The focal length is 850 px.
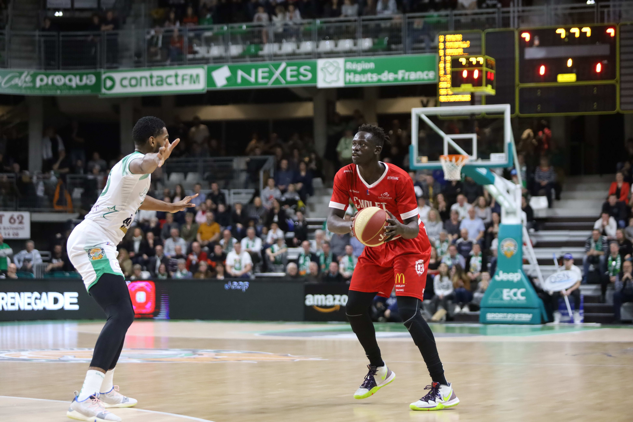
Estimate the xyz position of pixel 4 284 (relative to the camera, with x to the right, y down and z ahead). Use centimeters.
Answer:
(-721, 171, 1967)

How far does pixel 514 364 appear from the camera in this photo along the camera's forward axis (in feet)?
33.7

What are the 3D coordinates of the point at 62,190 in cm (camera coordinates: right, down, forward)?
(-784, -64, 2628)

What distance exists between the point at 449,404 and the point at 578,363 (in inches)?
160

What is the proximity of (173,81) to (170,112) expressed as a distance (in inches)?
241

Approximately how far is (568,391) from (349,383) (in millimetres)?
2103

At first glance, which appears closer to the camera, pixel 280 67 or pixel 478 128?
pixel 478 128

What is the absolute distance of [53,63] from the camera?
2680cm

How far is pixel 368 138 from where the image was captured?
23.7 ft

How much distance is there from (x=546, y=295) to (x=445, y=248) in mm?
2658

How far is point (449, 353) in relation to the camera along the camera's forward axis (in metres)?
11.6

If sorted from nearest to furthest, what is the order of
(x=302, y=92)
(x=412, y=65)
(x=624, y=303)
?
(x=624, y=303) → (x=412, y=65) → (x=302, y=92)

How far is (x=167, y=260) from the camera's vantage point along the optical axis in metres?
22.3

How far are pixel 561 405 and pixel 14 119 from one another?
1040 inches

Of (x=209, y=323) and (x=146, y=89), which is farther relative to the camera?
(x=146, y=89)

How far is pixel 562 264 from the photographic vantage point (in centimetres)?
2067

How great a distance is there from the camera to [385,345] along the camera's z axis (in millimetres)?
12922

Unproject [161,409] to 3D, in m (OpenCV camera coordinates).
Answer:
(-1.23, 1.57, 6.73)

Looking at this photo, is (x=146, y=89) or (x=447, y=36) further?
(x=146, y=89)

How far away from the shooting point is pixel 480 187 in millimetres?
22406

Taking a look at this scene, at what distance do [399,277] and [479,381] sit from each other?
2036mm

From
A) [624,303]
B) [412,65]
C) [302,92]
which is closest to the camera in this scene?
[624,303]

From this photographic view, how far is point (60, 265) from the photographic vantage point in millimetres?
23266
